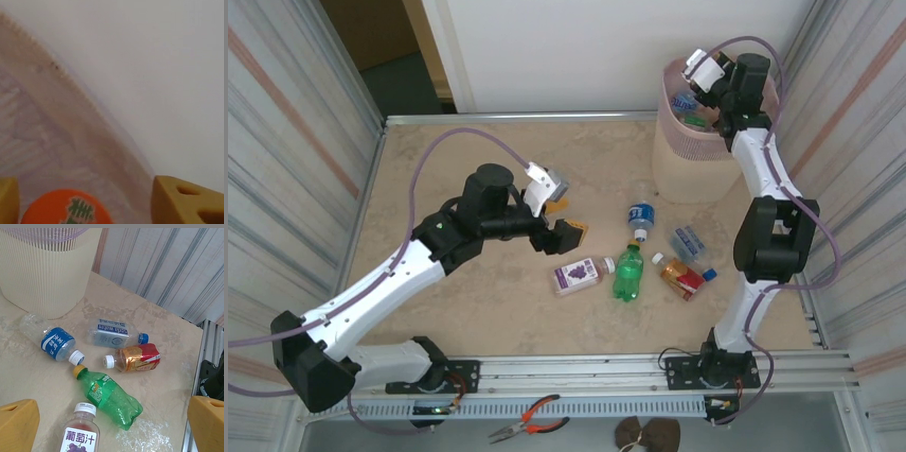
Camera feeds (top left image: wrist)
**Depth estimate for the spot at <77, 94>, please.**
~13.2 centimeters

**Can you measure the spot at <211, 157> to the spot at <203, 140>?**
~2.6 centimeters

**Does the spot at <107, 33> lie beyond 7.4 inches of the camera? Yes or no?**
yes

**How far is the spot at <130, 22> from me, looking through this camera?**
~29.9 centimeters

